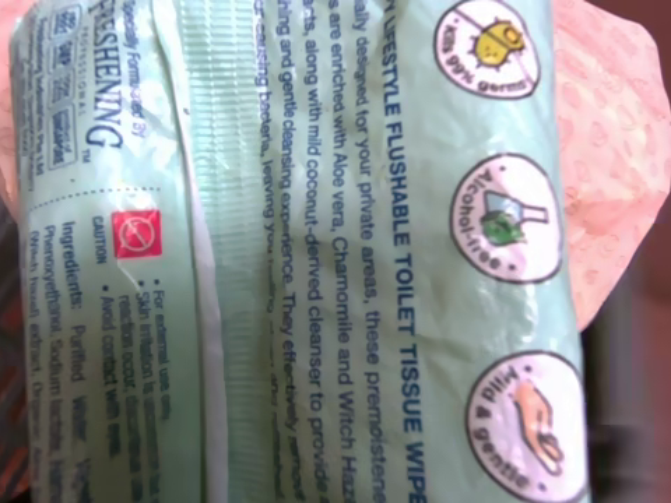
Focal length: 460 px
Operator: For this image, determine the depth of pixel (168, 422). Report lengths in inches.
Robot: 2.4 inches, roughly.
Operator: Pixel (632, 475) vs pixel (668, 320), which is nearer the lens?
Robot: Pixel (632, 475) is nearer the lens.
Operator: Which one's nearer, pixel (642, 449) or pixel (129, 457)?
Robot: It's pixel (129, 457).
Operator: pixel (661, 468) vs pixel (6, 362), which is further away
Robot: Pixel (661, 468), it's more distant.
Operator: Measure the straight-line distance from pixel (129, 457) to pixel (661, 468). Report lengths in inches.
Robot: Close to 21.2 inches.
